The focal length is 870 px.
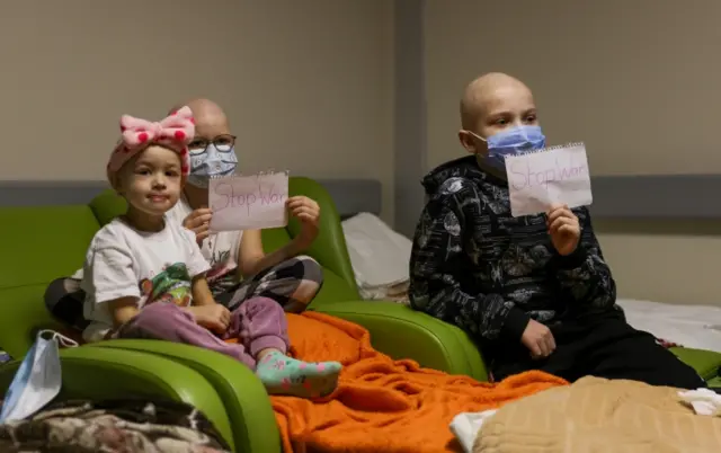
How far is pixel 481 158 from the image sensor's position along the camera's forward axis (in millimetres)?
2107

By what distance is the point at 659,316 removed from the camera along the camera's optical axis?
2.73 metres

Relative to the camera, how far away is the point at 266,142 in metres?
3.21

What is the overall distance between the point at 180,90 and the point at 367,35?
1.11 metres

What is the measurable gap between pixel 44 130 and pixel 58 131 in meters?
0.05

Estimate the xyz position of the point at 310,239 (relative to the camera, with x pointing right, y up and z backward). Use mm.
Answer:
(-122, -32, -2117)

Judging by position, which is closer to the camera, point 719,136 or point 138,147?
point 138,147

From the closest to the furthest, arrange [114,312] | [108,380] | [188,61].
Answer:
1. [108,380]
2. [114,312]
3. [188,61]

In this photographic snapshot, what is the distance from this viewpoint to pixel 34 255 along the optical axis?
2084 millimetres

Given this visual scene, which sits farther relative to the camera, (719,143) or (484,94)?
(719,143)

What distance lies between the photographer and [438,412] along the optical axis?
5.17 feet

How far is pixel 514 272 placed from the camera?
6.70 ft

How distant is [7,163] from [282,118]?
1.14 meters

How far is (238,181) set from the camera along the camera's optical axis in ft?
6.55

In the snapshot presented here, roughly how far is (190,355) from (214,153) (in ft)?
2.39

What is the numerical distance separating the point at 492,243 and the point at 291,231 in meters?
0.88

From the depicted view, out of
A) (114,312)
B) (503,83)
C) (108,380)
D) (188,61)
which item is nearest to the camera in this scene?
(108,380)

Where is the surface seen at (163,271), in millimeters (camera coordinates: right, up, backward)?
(-410, -93, -1811)

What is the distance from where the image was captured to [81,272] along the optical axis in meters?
1.98

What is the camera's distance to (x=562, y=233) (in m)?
1.92

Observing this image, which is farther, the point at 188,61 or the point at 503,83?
the point at 188,61

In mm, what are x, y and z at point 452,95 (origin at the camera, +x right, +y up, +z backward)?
(388, 555, -3676)

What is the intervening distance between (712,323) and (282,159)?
1.60 meters
